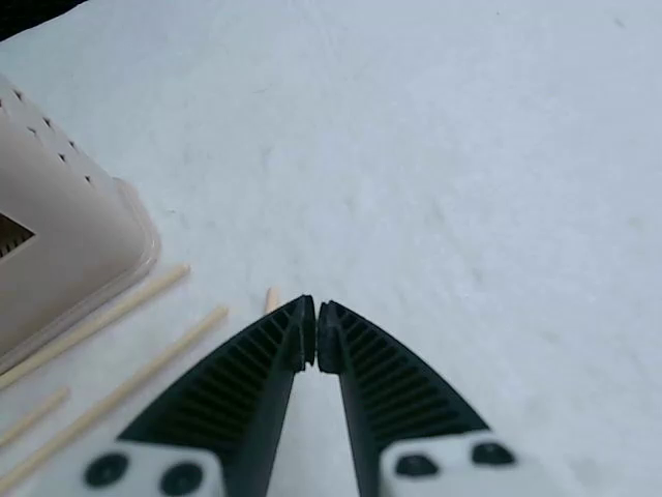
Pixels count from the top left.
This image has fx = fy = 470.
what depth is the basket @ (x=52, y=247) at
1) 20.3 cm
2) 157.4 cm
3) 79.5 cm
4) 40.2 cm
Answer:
1) 20.3 cm
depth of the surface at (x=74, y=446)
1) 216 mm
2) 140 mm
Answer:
1) 216 mm
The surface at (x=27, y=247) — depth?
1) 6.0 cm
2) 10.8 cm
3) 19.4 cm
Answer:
3) 19.4 cm
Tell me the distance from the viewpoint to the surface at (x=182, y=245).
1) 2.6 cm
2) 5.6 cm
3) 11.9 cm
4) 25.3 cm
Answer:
4) 25.3 cm
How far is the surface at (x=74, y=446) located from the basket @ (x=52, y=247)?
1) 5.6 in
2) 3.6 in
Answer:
2) 3.6 in
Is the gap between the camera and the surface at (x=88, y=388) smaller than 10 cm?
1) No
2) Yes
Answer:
1) No
